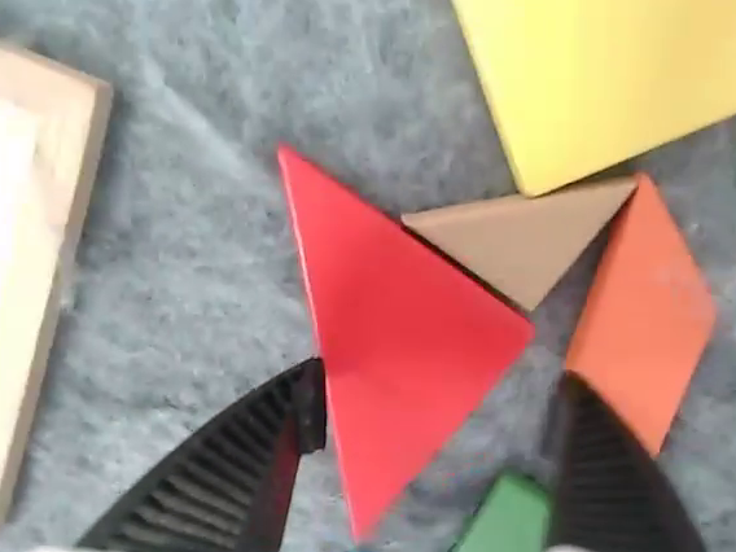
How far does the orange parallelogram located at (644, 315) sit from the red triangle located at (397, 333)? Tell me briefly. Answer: Roughly 5.4 centimeters.
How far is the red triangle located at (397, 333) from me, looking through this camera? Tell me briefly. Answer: Close to 12.9 centimeters.
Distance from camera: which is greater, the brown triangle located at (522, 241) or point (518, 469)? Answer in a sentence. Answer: That's point (518, 469).
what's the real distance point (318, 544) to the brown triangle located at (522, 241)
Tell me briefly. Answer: Approximately 9.6 centimeters.
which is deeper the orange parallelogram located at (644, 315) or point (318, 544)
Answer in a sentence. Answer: Point (318, 544) is farther.
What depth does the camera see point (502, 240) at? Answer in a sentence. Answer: The camera is 12.5 centimeters from point (502, 240).
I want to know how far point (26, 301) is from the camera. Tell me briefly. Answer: Approximately 12.6 centimeters.
